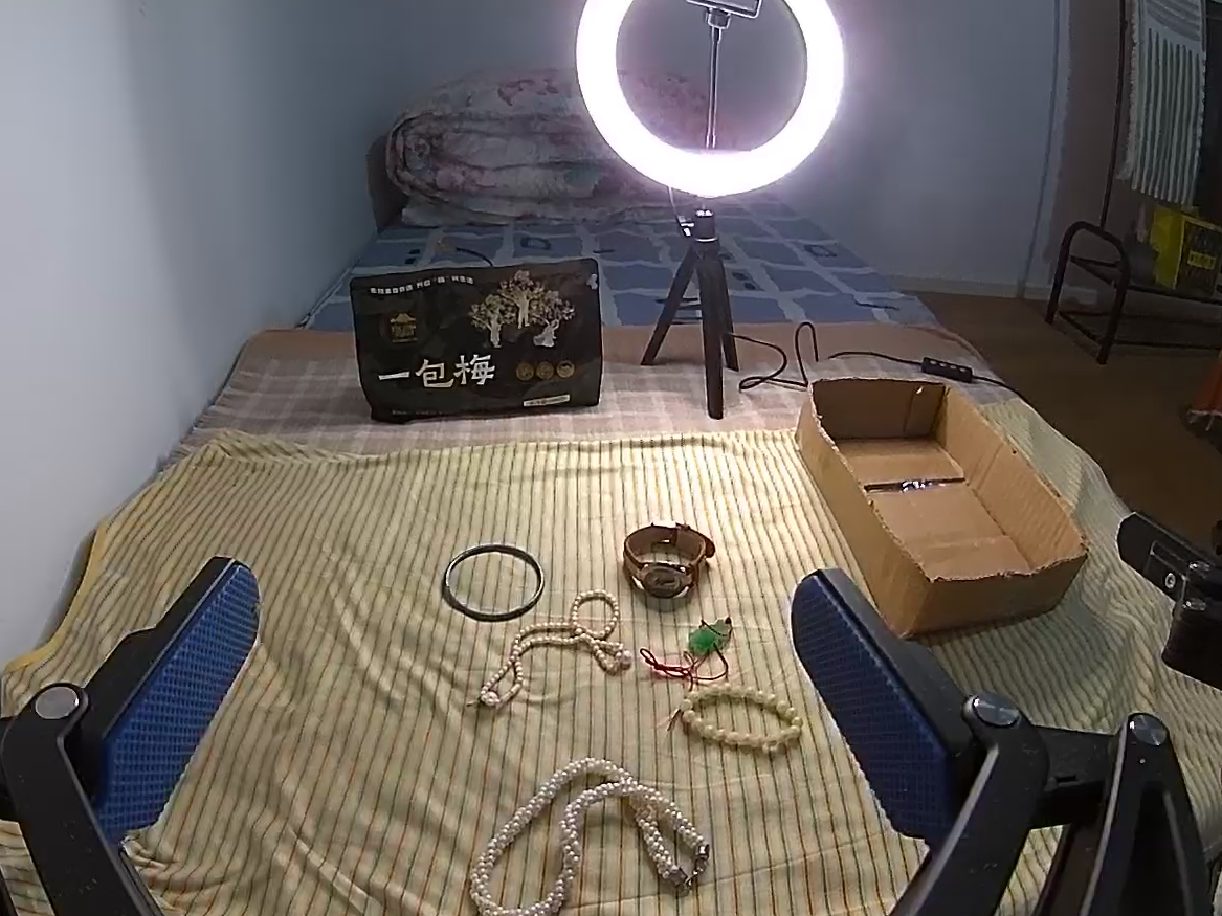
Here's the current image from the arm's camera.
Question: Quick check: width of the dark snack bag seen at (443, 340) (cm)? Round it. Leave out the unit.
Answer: 14

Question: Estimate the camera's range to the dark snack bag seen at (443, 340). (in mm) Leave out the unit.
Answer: 609

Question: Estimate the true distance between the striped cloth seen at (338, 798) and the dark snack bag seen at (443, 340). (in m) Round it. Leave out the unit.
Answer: 0.42

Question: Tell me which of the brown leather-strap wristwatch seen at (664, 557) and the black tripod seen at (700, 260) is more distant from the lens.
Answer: black tripod

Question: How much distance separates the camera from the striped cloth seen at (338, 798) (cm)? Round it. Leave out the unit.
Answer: 29

